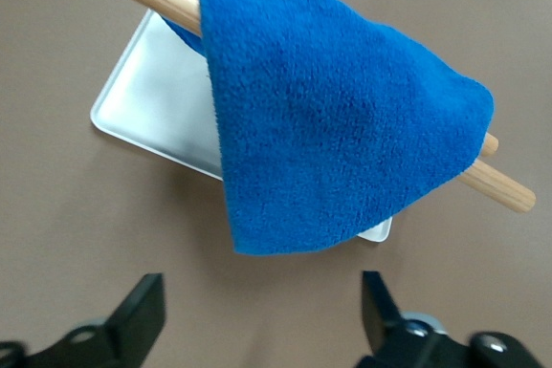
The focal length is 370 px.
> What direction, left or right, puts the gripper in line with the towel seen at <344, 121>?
I'd say right.
